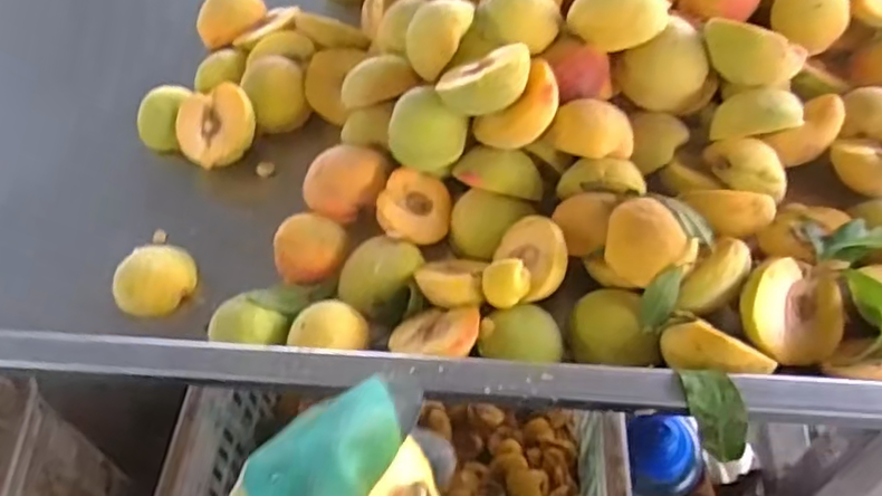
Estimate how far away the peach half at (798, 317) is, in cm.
44.1
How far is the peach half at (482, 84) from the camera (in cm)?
47.2
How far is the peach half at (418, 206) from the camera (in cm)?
51.8
